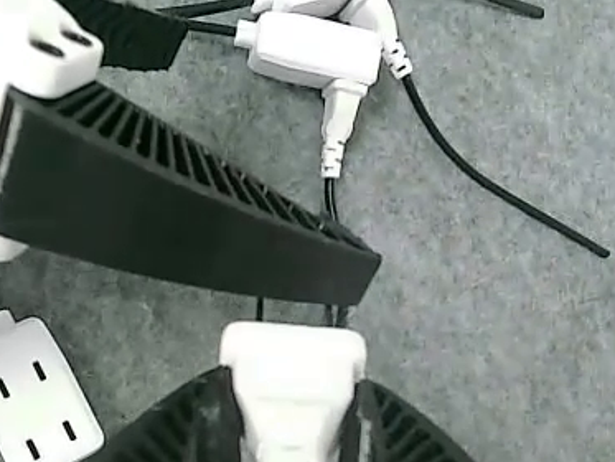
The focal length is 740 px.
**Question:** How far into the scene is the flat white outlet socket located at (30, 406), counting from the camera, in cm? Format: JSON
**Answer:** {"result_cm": 23.8}

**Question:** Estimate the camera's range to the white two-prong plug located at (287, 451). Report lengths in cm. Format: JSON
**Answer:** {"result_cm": 11.9}

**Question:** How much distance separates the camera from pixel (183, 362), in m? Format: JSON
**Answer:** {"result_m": 0.276}

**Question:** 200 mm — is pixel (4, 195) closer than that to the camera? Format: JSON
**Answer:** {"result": true}

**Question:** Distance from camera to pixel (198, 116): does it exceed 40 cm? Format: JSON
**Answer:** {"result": false}

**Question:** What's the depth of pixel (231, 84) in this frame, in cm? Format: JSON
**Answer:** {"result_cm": 30.8}

